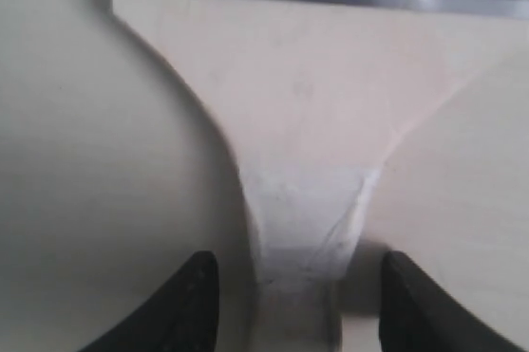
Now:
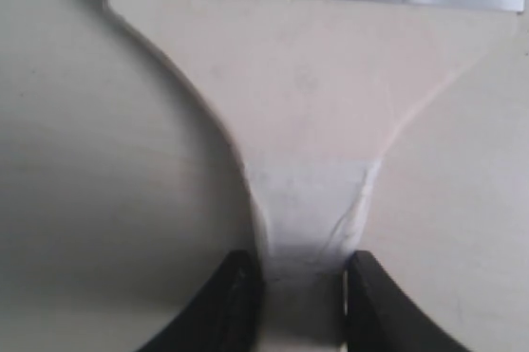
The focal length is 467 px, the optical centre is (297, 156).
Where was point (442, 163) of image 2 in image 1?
[402, 146]
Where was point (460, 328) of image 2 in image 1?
hidden
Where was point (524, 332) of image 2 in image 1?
[525, 321]
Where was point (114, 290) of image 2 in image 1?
[94, 300]
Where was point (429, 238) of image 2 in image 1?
[401, 227]
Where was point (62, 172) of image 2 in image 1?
[31, 192]
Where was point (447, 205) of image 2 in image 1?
[415, 190]
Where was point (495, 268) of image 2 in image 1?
[480, 253]
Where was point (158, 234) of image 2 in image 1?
[125, 244]
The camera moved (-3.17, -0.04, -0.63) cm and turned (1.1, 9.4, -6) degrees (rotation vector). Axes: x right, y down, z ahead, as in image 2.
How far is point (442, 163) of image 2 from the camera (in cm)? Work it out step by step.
Same point in image 1: (402, 146)
Lens distortion: small
Without the rotation = (402, 146) rotated by (-1.1, -9.4, 6) degrees = (324, 162)
Parallax in x = 324 - 442 = -118 px
Pixels from centre = 324 - 297 = 27 px
Depth = (focal length * move right - pixels from centre * move ahead) / parallax = (467 * (-3.17) - 27 * (-0.63)) / (-118) = (-1480.39 - (-17.01)) / (-118) = -1463.38 / (-118) = 12.4 cm
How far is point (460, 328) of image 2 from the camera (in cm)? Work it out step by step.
Same point in image 1: hidden, so can't triangulate
Depth by eye: about 13.4 cm
